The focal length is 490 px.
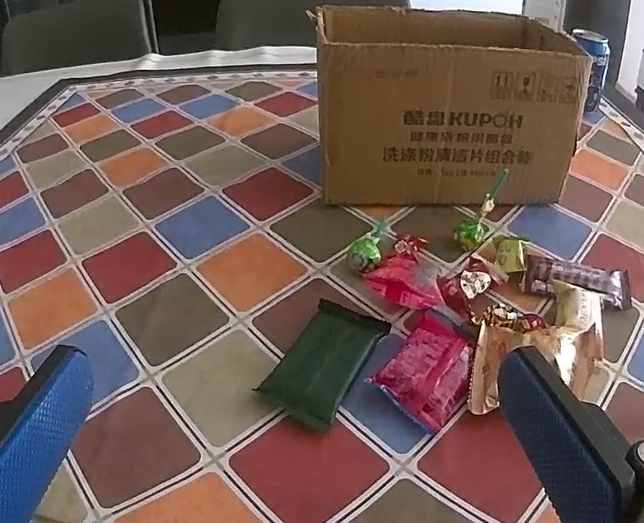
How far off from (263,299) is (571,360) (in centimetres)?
21.7

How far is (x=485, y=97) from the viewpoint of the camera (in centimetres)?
36.3

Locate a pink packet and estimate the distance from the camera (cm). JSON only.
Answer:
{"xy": [424, 370], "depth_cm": 29.0}

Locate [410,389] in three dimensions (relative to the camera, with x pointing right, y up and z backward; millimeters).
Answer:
(52, -76, -281)

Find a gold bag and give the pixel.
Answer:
(493,362)

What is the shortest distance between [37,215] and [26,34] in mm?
731

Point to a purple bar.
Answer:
[583,279]

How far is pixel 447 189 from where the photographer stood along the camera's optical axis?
42.6 centimetres

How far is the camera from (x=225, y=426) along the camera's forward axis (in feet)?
0.92

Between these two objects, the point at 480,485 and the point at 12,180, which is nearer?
the point at 480,485

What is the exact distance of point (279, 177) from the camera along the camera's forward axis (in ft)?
1.61

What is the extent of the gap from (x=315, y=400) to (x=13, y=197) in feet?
1.38

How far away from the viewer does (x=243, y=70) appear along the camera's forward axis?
0.75 m

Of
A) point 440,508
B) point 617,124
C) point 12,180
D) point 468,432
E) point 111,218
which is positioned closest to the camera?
point 440,508

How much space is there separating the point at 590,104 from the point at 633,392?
0.47 m

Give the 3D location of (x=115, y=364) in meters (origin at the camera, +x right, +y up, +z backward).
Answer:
(-0.140, -0.073, -0.312)

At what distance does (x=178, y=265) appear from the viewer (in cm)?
38.9

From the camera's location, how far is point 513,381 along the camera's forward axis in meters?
0.10

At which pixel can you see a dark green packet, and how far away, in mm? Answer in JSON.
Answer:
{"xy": [325, 373], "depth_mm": 299}

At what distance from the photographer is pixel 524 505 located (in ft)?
0.74

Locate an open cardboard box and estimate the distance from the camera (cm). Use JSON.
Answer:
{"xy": [449, 106], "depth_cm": 37.1}

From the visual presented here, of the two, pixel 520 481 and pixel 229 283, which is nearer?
pixel 520 481
